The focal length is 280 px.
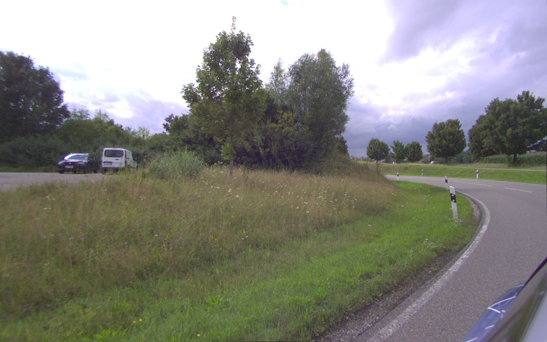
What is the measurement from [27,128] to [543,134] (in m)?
60.7

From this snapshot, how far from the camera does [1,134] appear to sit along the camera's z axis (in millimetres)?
26875

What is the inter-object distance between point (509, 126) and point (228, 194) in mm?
47500

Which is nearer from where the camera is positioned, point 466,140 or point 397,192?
point 397,192

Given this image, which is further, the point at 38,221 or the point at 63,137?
the point at 63,137

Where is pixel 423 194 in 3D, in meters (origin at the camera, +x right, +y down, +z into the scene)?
(9.49, 1.60, 17.47)

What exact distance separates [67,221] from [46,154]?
2446cm

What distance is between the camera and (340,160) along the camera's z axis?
76.3ft

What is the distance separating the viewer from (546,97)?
3914cm

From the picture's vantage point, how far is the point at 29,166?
77.9 feet

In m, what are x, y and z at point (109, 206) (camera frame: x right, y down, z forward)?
(-3.60, 0.84, 6.35)

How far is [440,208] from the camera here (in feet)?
36.1

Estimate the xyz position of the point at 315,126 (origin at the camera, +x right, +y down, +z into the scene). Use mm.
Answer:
(4042, -3535, 24942)

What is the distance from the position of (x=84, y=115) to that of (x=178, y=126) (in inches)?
406

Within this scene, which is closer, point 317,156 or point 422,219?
point 422,219

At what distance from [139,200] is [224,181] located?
5599 mm

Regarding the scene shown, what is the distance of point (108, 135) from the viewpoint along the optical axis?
32.2 meters

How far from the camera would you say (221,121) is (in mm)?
13707

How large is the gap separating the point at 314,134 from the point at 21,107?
2756cm

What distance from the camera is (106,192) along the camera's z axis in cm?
704

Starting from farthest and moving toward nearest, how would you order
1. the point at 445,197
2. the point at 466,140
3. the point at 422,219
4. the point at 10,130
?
the point at 466,140
the point at 10,130
the point at 445,197
the point at 422,219

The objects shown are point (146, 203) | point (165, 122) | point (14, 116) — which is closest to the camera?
point (146, 203)

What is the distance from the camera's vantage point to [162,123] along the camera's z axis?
42047mm
